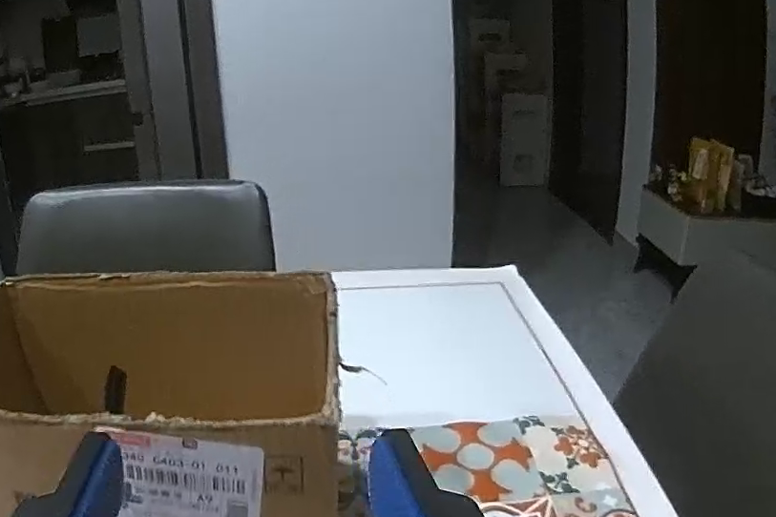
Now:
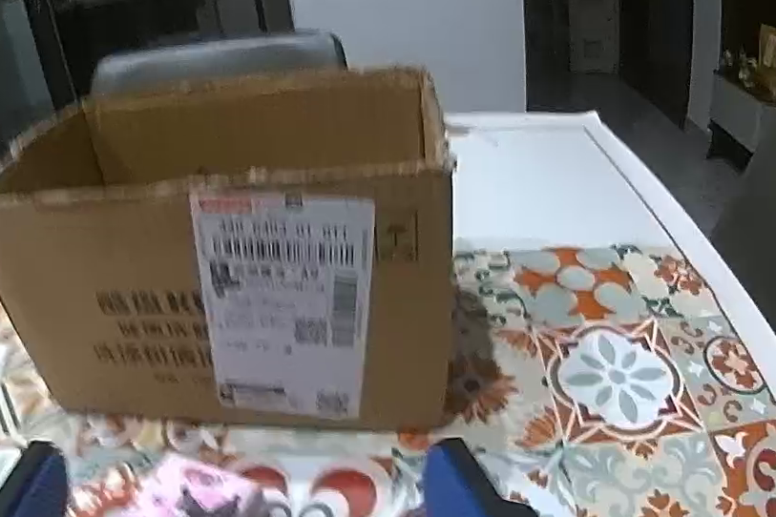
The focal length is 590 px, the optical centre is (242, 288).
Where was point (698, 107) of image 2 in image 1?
[626, 220]
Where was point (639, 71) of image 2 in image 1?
[568, 183]
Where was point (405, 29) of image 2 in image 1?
[335, 156]
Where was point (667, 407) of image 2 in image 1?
out of view
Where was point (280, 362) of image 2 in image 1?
out of view
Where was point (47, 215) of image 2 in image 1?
out of view
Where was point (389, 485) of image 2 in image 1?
out of view
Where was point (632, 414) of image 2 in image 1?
out of view
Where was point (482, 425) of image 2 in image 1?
out of view
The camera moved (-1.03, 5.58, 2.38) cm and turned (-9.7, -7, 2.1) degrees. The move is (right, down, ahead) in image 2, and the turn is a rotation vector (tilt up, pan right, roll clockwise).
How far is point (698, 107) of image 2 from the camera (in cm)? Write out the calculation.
Match in image 1: (626, 220)
Lens distortion: too large to triangulate
Depth by eye ≈ 191.9 cm
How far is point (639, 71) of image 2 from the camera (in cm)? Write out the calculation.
Match in image 1: (568, 183)
Lens distortion: too large to triangulate
Depth by eye ≈ 252.2 cm
